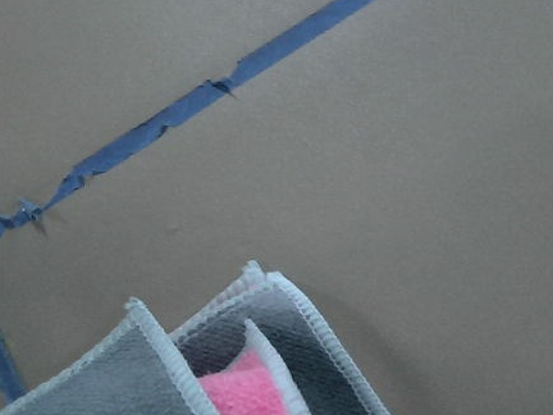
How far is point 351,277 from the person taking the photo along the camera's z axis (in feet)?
0.723

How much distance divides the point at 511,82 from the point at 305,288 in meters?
0.116

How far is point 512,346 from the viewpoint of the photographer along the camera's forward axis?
8.08 inches

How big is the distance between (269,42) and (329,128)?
1.86 inches

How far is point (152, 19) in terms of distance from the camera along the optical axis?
266 millimetres

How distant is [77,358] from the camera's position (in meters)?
0.225

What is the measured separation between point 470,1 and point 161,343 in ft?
0.601

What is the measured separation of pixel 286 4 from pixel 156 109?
0.071 metres

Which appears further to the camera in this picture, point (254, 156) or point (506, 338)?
point (254, 156)

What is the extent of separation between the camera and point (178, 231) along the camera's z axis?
23.5 cm

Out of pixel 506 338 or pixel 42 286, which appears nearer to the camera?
pixel 506 338

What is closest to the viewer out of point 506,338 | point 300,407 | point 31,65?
point 300,407

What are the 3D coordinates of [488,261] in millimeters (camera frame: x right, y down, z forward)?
(78, 20, 215)

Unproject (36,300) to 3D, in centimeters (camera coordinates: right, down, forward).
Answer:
(-9.3, 3.6, 23.5)

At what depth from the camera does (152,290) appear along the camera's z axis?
0.229 metres

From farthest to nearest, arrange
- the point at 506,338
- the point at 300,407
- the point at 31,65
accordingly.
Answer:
1. the point at 31,65
2. the point at 506,338
3. the point at 300,407

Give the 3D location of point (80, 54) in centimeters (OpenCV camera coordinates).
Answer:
(-8.5, -6.6, 26.7)

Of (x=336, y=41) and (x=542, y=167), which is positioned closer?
(x=542, y=167)

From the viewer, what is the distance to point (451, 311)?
0.694 feet

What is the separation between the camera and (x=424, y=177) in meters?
0.228

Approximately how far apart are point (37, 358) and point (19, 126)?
9.9 centimetres

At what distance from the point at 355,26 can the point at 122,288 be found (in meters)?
0.143

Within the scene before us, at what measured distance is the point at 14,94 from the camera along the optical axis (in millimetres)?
265
